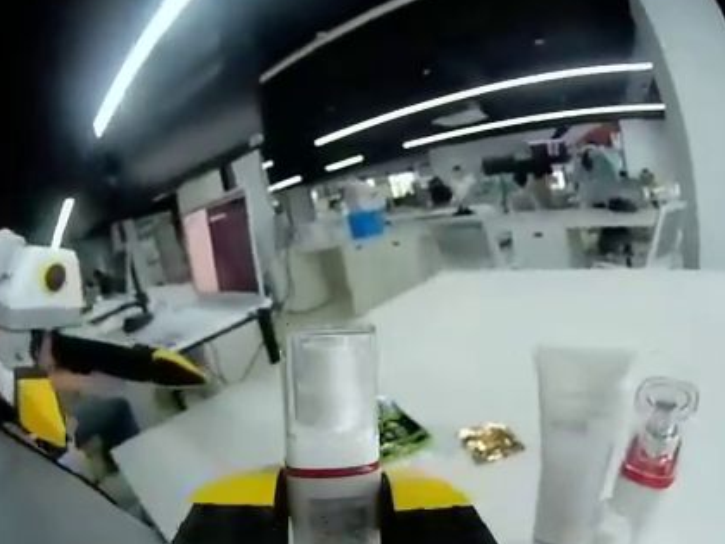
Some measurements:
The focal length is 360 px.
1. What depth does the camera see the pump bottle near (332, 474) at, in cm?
9 cm
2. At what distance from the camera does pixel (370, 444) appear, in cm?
9 cm
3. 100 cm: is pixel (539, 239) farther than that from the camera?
yes
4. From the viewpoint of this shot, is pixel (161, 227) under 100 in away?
no
